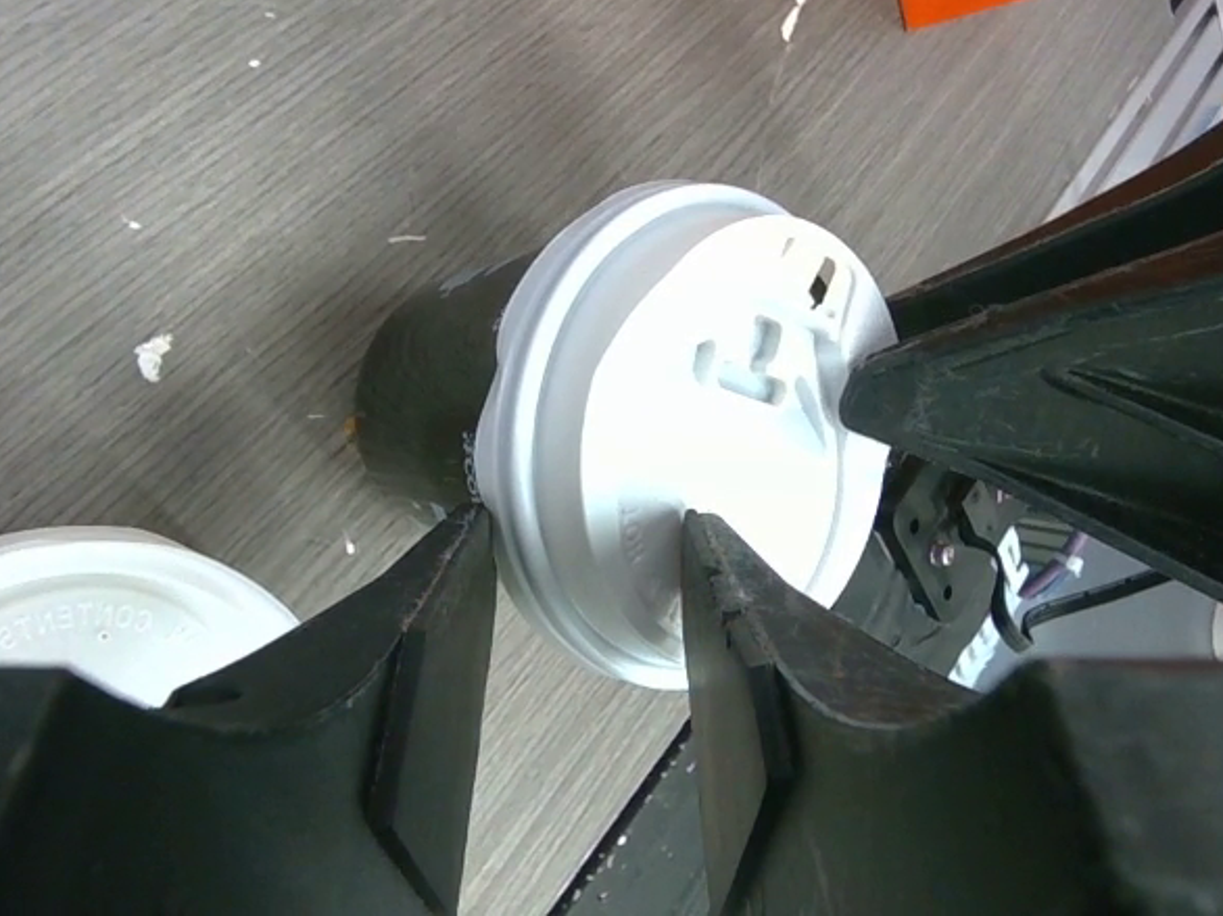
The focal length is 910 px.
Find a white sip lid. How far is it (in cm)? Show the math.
Pixel: (700, 309)
Opposite edges: (632, 681), (736, 191)
Apparent size = sqrt((736 - 632)^2 + (681 - 191)^2) = 501 px
True size: about 8.5 cm
Distance = focal length * true size / apparent size = 910 * 8.5 / 501 = 15.4 cm
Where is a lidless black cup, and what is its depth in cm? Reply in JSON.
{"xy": [430, 353], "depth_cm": 18.6}
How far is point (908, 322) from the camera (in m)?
0.18
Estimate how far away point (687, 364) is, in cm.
14.2
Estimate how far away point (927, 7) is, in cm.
33.2
